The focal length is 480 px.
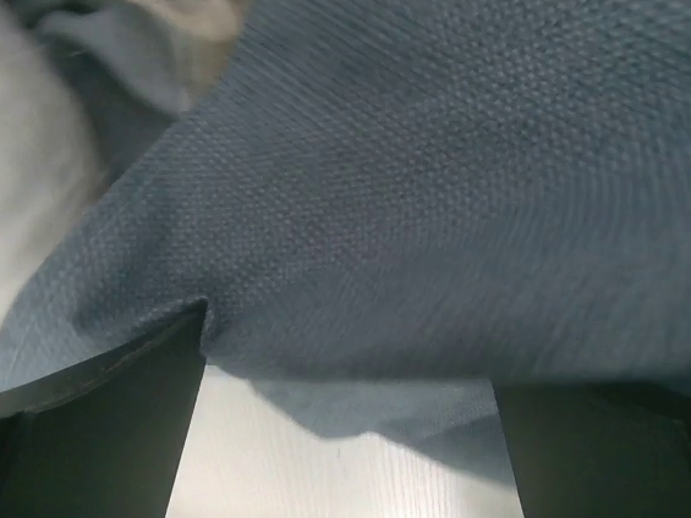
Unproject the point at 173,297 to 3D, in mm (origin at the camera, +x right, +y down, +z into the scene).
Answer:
(-46, 10, 127)

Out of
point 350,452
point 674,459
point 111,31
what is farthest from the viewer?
point 350,452

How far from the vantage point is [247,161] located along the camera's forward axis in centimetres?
11.8

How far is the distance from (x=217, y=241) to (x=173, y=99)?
0.095 m

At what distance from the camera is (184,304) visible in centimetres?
12.8

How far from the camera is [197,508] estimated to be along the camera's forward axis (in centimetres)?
34.2

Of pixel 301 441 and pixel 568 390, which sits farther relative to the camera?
pixel 301 441

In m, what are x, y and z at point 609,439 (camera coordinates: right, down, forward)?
(0.044, 0.030, 0.079)

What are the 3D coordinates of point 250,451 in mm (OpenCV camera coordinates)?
(-62, 125, 306)

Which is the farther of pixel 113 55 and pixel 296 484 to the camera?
pixel 296 484

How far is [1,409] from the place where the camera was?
72 mm

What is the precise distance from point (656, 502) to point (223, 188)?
106 mm

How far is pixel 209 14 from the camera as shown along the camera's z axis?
0.172 m

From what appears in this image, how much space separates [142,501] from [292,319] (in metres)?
0.053

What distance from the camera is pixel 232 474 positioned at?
31.9cm

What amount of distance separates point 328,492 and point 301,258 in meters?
0.251

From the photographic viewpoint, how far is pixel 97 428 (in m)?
0.085

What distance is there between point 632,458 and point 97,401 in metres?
0.090

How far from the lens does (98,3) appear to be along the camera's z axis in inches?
7.00

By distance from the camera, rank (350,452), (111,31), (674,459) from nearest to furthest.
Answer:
(674,459) < (111,31) < (350,452)

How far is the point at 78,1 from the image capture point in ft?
0.585

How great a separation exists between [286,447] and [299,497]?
4.9cm

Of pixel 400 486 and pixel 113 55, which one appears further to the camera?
pixel 400 486
